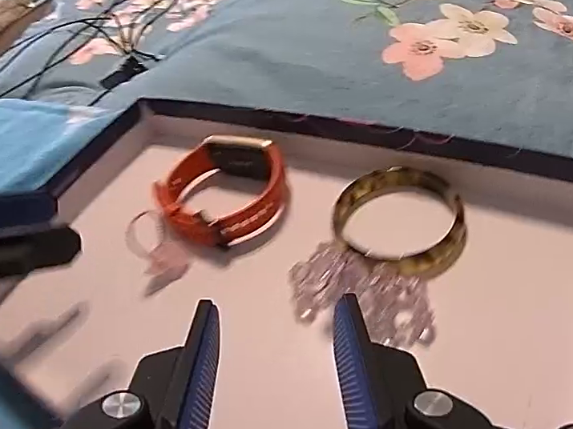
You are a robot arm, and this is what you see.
the orange watch/the tray at (535, 341) farther from lens: the orange watch
the orange watch width: 68 mm
distance from the tray at (535, 341) to the orange watch at (241, 157): 174 mm
